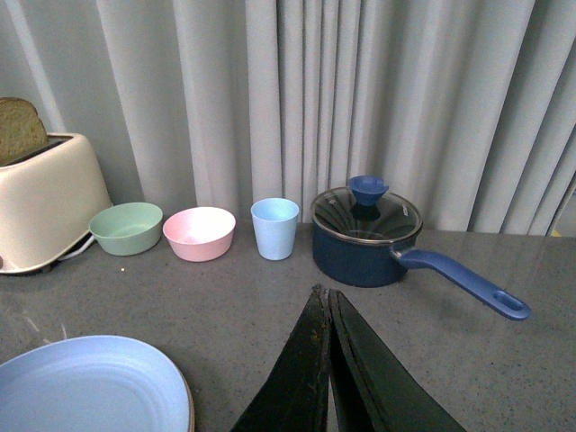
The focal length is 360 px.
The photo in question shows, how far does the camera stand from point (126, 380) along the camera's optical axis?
37.5 centimetres

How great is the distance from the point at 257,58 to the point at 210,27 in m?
0.09

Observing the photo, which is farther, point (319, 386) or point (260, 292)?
point (260, 292)

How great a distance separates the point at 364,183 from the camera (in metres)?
0.54

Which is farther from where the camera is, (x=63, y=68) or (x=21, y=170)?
(x=63, y=68)

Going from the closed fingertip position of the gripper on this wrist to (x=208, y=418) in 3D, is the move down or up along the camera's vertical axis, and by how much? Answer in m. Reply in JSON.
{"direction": "down", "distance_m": 0.176}

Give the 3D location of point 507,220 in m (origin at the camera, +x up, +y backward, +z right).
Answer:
(-0.001, -0.664, 0.409)

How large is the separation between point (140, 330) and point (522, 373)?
46.1cm

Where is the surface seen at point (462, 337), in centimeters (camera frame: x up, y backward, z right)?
(-14.9, -45.1, 22.0)

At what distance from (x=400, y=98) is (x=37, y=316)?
2.039 ft

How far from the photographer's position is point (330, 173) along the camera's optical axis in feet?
2.09

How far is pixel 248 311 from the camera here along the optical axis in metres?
0.49

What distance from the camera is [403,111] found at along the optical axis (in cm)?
58.4

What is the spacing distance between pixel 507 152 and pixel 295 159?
34.9 centimetres

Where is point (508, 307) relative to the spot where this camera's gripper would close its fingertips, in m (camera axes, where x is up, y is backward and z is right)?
(-0.066, -0.261, 0.217)

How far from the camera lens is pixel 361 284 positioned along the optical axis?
53.1 centimetres

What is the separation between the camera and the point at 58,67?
590 millimetres

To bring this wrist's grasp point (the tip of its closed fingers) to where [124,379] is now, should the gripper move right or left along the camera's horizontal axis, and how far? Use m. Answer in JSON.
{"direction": "left", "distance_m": 0.181}

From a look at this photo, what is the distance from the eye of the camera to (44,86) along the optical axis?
0.60m

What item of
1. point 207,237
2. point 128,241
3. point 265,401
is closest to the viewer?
point 265,401

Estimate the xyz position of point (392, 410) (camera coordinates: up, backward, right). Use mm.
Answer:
(-32, -59, 17)

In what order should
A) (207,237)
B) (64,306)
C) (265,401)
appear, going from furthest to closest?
(207,237) > (64,306) > (265,401)

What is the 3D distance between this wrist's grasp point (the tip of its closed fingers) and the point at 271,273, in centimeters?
46.8

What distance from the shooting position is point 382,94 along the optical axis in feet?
1.91

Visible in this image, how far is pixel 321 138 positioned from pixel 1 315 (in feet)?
1.73

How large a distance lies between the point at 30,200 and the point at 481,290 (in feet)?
1.98

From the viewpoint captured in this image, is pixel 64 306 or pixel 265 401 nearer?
pixel 265 401
